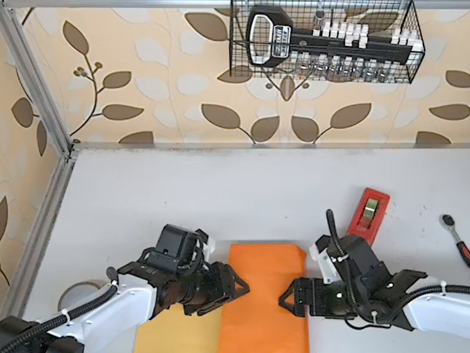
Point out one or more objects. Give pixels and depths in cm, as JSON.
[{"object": "ratchet wrench red handle", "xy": [447, 220], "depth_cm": 106.3}]
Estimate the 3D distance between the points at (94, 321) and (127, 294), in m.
0.080
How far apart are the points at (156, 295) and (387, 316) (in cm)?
32.5
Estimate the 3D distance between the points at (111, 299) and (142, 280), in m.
0.076
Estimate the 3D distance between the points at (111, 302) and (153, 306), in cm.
8.5
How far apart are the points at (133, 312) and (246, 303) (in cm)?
31.8
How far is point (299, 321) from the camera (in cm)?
85.1
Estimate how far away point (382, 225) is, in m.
1.075
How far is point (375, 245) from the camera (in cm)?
103.4
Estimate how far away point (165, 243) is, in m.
0.718
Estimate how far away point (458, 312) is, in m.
0.561
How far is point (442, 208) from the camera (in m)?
1.100
